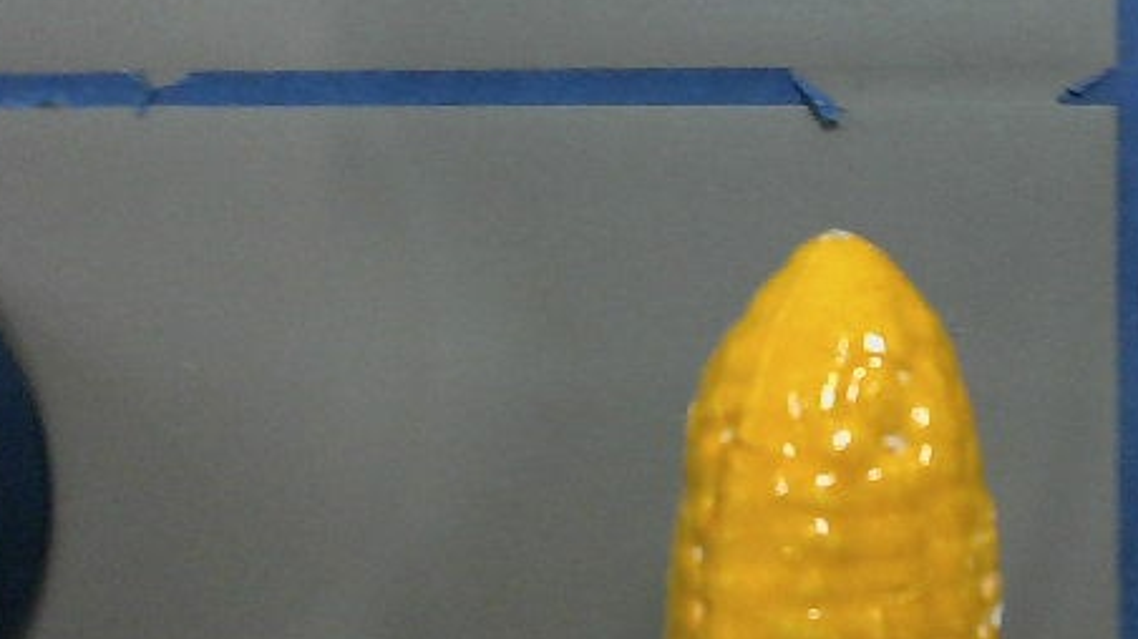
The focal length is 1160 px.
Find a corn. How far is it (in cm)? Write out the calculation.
Location: (837, 582)
Edge pixels: (673, 552), (996, 546)
Size in pixels = √((996 - 673)² + (552 - 546)²) = 323 px
Real size ≈ 3.9 cm
Depth = focal length · real size / size in pixels = 1160 · 3.9 / 323 = 14.0 cm
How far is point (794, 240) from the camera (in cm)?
31.4
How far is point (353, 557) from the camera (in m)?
0.324
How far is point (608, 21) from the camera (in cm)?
31.9
